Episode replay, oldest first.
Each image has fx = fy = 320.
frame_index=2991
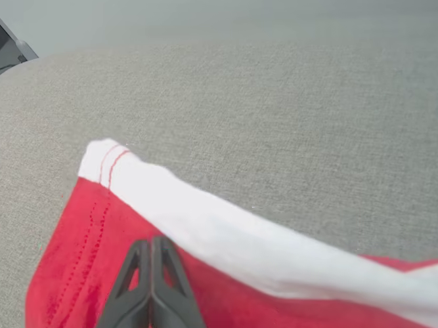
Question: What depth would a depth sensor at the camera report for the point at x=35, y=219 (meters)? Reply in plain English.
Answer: Somewhere near 0.224 m.

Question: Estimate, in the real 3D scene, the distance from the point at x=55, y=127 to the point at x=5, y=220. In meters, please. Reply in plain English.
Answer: Approximately 0.104 m.

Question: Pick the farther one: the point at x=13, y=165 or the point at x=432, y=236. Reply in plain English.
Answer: The more distant is the point at x=13, y=165.

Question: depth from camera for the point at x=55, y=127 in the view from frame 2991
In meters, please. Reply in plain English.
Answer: 0.295 m, roughly.

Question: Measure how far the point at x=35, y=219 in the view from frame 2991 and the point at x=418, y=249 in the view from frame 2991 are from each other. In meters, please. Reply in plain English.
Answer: They're about 0.235 m apart.

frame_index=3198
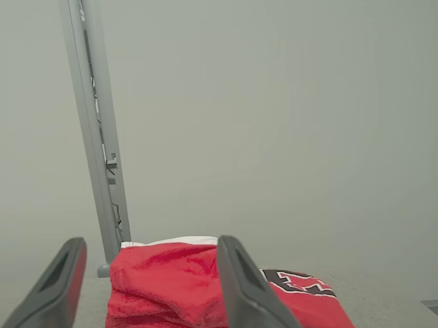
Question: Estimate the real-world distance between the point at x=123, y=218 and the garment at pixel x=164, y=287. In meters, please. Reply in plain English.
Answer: Just about 0.451 m.

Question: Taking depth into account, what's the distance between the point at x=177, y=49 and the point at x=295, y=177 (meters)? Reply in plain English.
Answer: That's roughly 0.363 m.

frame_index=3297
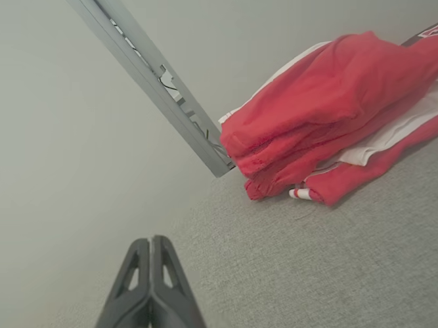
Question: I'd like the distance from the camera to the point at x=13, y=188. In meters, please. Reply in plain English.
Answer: 0.692 m from the camera.

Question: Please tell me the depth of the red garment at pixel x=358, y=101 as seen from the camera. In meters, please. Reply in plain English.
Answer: Depth: 0.245 m.

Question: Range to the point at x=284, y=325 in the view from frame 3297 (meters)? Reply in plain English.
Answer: I'd estimate 0.196 m.

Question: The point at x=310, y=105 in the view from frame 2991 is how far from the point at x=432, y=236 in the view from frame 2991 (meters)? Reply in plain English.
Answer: Estimated: 0.099 m.

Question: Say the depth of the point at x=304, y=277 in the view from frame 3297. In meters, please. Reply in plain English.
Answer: It's about 0.217 m away.

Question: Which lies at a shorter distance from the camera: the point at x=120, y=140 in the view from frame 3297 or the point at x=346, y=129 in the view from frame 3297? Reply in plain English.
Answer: The point at x=346, y=129 in the view from frame 3297, it seems.

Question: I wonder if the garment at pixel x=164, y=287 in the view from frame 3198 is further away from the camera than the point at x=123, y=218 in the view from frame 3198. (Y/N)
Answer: N

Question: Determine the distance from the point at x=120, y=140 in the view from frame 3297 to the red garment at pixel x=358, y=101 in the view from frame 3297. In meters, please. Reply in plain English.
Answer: I get 0.542 m.

